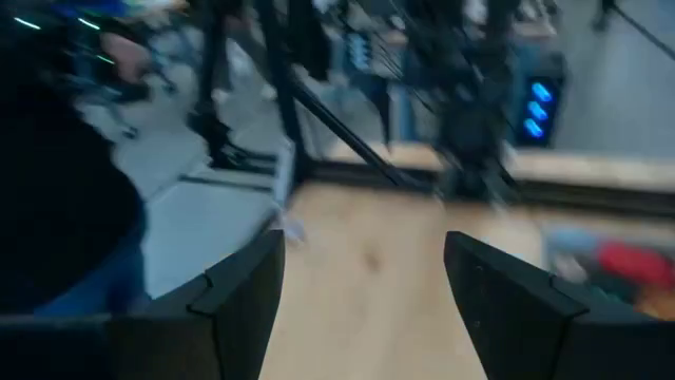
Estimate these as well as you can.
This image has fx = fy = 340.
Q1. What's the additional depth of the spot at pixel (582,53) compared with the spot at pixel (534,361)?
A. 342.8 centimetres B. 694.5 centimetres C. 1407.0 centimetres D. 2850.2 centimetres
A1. A. 342.8 centimetres

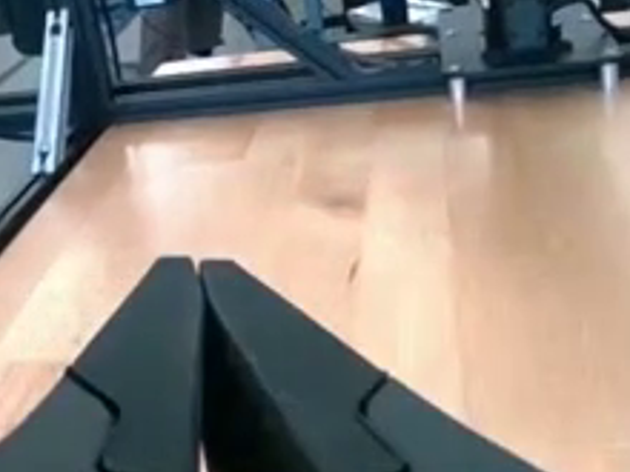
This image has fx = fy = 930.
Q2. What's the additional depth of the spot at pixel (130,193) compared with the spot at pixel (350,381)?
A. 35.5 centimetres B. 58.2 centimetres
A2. B. 58.2 centimetres

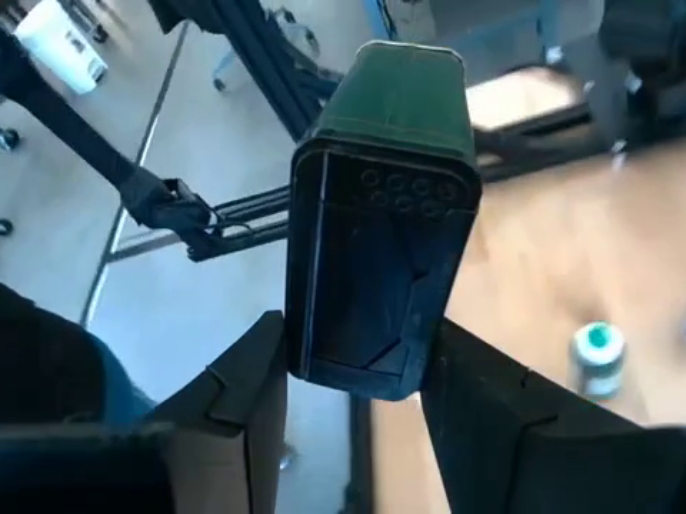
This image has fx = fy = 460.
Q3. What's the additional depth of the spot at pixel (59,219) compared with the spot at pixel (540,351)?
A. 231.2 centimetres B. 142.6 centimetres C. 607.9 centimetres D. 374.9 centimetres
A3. A. 231.2 centimetres

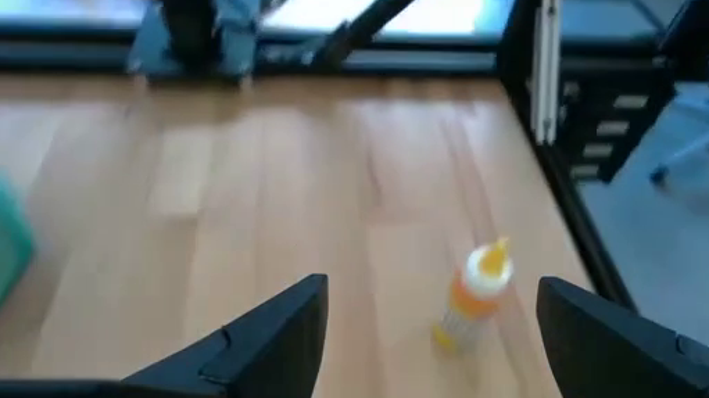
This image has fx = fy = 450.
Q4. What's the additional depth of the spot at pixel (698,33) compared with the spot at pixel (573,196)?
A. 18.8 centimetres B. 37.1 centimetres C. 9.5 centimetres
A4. C. 9.5 centimetres

